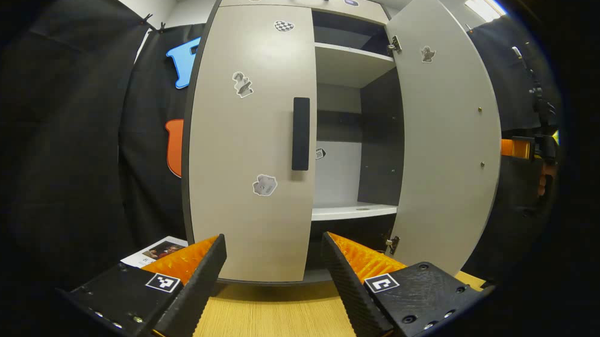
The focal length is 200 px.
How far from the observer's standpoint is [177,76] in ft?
2.054

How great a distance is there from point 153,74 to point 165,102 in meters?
0.197

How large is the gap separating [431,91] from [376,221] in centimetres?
43.1

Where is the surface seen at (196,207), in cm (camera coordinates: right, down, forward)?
(-19.9, 9.2, 33.0)

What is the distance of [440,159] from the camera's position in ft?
1.007

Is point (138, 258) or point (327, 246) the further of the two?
point (138, 258)

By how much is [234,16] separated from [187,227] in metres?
0.548

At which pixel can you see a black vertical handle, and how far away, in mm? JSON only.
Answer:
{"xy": [300, 133], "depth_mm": 315}

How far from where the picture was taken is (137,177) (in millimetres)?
631

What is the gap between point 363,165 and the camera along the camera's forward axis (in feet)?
2.116

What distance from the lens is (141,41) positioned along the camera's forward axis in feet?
1.668

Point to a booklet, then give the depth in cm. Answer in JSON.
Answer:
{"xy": [155, 250], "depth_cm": 44.6}

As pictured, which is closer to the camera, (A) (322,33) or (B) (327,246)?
(B) (327,246)

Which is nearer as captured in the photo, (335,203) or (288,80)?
(288,80)

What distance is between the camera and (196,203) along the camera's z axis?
329 mm

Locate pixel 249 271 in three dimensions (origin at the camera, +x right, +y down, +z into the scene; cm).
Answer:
(-10.6, 27.1, 37.1)

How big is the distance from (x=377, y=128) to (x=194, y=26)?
101.5 cm

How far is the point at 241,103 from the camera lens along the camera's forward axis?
0.321 metres

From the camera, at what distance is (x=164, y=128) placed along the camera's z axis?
64.2cm
